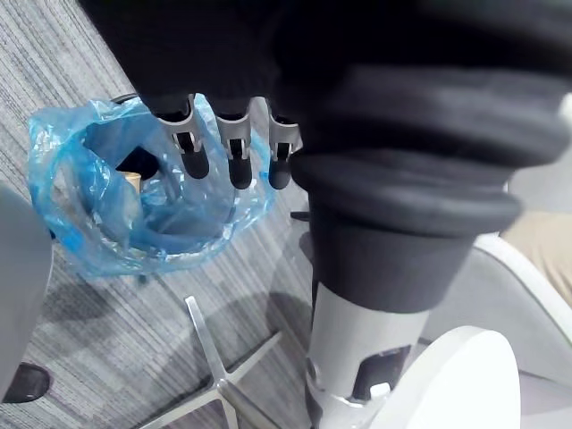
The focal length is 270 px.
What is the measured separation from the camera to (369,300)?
0.07 metres

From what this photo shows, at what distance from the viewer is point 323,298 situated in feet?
0.24

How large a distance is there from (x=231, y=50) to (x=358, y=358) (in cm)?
8.4

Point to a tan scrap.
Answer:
[134,180]

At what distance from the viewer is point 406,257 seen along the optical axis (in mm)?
60

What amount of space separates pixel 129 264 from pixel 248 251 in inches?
16.39

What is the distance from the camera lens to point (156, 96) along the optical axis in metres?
0.09

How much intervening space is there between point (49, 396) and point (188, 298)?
28.9 centimetres

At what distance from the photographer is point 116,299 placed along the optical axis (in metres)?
0.55

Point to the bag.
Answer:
[89, 223]

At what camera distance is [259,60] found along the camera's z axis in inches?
2.36

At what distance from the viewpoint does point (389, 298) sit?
0.06 m

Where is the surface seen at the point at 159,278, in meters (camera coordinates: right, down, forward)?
(-0.298, 0.127, 0.604)

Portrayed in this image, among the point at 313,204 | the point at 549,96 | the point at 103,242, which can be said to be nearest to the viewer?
the point at 549,96

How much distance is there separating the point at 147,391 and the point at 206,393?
0.415ft

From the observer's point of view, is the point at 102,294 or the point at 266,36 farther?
the point at 102,294

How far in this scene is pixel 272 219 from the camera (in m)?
0.79

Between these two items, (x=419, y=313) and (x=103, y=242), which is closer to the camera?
(x=419, y=313)

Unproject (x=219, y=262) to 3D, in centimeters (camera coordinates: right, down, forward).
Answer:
(-18.9, 10.4, 69.1)
